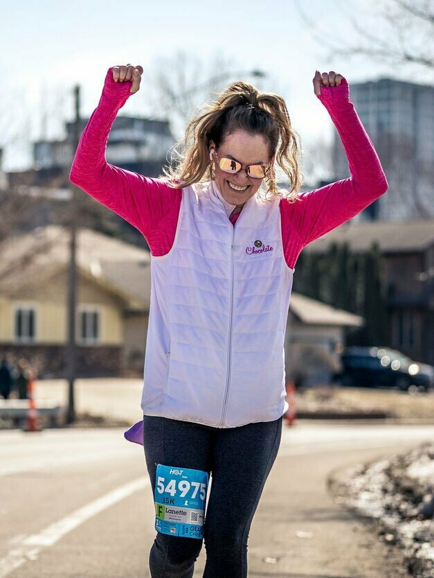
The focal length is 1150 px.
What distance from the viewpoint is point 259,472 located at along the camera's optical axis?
13.4 ft

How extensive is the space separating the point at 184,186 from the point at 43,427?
22308 millimetres

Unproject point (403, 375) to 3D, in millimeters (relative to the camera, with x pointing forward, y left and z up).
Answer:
(49000, -7978, -3708)

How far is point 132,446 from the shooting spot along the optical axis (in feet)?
58.6

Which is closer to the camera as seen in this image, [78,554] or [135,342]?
[78,554]

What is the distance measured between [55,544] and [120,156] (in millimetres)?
54720

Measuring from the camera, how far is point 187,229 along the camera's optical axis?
415cm

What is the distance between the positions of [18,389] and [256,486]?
25.5 meters

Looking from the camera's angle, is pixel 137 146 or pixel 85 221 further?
pixel 137 146

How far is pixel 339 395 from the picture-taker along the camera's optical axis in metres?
41.5

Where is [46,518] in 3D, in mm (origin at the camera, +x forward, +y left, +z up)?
(9266, 1374, -1847)

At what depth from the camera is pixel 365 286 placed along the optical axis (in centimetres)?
5975

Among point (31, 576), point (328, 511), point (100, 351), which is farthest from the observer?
point (100, 351)

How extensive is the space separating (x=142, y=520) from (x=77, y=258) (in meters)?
35.3

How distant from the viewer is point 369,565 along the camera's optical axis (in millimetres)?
7453

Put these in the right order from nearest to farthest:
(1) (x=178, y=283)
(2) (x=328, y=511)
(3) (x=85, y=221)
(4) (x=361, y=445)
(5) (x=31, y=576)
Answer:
1. (1) (x=178, y=283)
2. (5) (x=31, y=576)
3. (2) (x=328, y=511)
4. (4) (x=361, y=445)
5. (3) (x=85, y=221)

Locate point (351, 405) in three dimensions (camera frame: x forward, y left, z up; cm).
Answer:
(3753, -439, -379)

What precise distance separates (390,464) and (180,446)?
456 inches

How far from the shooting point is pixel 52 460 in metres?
14.8

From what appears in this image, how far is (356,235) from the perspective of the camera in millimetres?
65438

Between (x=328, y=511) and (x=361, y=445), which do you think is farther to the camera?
(x=361, y=445)

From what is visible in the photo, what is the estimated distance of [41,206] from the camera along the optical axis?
118 ft

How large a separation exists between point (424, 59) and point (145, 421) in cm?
965
